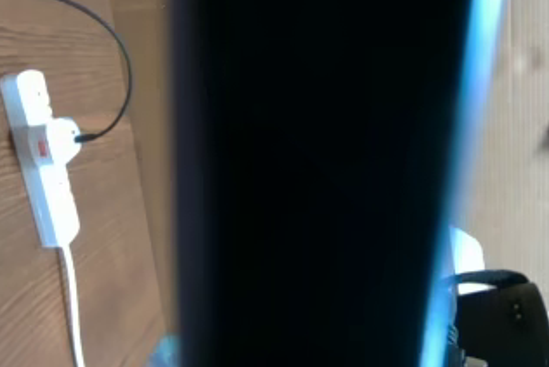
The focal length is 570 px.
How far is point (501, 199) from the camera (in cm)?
92.3
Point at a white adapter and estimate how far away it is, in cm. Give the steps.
Location: (47, 146)
Endpoints: (29, 69), (72, 238)
Span in pixels = √((72 - 29)² + (238 - 69)²) = 174 px
Actual span ≈ 20.5 cm
Depth = focal length × actual span / span in pixels = 570 × 20.5 / 174 = 67.2 cm
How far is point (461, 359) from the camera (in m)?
0.22
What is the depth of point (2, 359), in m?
0.58
